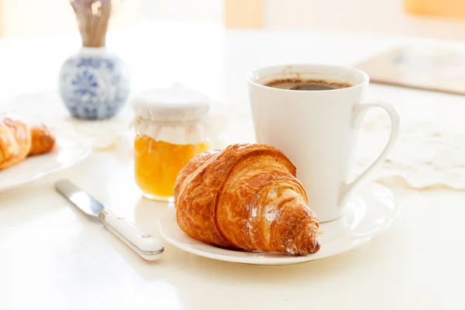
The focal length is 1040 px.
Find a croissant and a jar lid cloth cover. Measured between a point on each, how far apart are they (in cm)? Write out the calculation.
Croissant: pixel (246, 201), depth ~ 72.6 cm
Jar lid cloth cover: pixel (173, 115), depth ~ 85.4 cm
Gap in the image plane ~ 8.7 cm
Depth gap = 85.4 - 72.6 = 12.8 cm
Distance = sqrt(gap in the image plane**2 + depth gap**2) = sqrt(8.7**2 + 12.8**2) = 15.5 cm
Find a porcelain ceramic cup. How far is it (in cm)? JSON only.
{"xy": [317, 128], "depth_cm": 78.0}
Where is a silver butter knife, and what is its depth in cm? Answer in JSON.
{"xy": [112, 221], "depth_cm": 79.4}
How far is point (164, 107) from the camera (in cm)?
85.1
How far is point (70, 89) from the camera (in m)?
1.100
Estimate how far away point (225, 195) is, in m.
0.736
